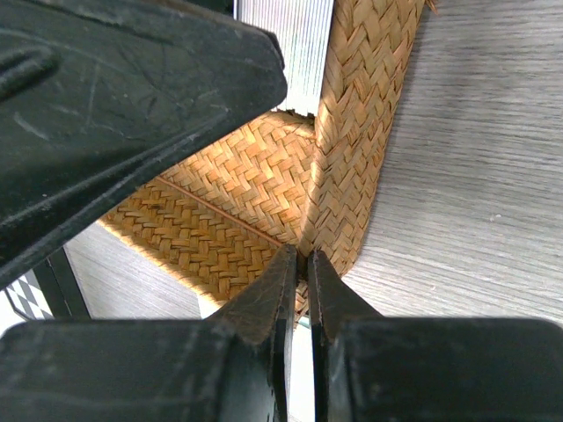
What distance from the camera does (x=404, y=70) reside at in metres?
0.14

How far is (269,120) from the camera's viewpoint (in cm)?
17.8

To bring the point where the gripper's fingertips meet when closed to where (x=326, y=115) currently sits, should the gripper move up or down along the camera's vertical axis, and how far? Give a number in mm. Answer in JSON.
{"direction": "up", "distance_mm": 46}

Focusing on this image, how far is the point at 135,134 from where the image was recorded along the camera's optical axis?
7.0 centimetres

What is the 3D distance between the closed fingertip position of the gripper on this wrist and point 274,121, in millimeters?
65

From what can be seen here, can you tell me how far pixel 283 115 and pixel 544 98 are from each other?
0.10 meters

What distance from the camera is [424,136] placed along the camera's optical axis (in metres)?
0.16

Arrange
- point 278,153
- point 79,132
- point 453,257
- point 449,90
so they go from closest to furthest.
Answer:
point 79,132 → point 449,90 → point 453,257 → point 278,153

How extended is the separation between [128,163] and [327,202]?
76 millimetres

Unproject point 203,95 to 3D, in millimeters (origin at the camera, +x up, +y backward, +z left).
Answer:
(21, -70, 14)

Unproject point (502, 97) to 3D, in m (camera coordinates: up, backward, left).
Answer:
(0.042, -0.133, -0.081)

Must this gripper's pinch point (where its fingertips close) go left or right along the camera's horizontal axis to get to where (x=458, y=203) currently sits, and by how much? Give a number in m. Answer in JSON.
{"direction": "right", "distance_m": 0.068}

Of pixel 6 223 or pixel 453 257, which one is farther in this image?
pixel 453 257

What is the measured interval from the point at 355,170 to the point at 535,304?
0.318 feet

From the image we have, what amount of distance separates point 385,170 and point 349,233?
0.03 meters

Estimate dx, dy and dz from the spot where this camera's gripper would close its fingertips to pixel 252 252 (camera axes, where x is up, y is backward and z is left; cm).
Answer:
(-0.5, -5.7, 2.4)

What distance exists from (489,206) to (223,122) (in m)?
0.12

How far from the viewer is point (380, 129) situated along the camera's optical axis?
14.8 cm

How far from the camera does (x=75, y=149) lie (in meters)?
0.07

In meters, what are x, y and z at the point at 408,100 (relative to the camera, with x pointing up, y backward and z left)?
(0.046, -0.154, -0.053)

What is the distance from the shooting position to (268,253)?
206 mm

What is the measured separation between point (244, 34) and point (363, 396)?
0.197ft

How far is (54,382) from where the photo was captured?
0.03 meters

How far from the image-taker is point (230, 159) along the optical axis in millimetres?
211

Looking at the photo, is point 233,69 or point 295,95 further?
point 295,95

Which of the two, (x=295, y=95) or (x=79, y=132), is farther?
(x=295, y=95)

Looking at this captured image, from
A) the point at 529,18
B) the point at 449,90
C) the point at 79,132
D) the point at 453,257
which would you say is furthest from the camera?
the point at 453,257
